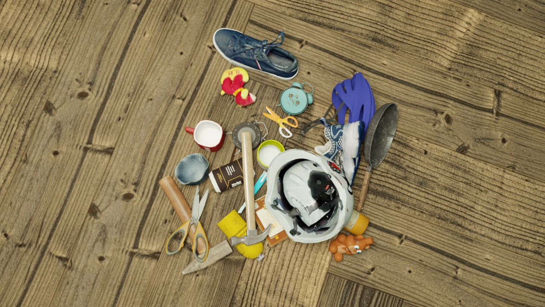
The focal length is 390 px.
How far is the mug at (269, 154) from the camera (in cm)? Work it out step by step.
Edge pixels: (279, 142), (259, 165)
Real size parallel to the image plane ≈ 9.3 cm
Size in pixels = sqrt((279 - 259)^2 + (165 - 142)^2) = 30 px
Depth = focal length * real size / size in pixels = 390 * 9.3 / 30 = 120.9 cm
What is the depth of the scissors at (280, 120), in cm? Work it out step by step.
Edge pixels: (265, 108), (298, 125)
Real size parallel to the image plane ≈ 11.6 cm
Size in pixels = sqrt((298 - 265)^2 + (125 - 108)^2) = 37 px
Depth = focal length * real size / size in pixels = 390 * 11.6 / 37 = 122.3 cm
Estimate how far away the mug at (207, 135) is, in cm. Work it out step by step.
Edge pixels: (198, 122), (220, 148)
Real size parallel to the image plane ≈ 10.4 cm
Size in pixels = sqrt((220 - 198)^2 + (148 - 122)^2) = 34 px
Depth = focal length * real size / size in pixels = 390 * 10.4 / 34 = 119.3 cm
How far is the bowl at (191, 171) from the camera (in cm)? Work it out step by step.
Edge pixels: (174, 170), (208, 170)
Real size parallel to the image plane ≈ 10.3 cm
Size in pixels = 208 - 174 = 34 px
Depth = focal length * real size / size in pixels = 390 * 10.3 / 34 = 118.1 cm
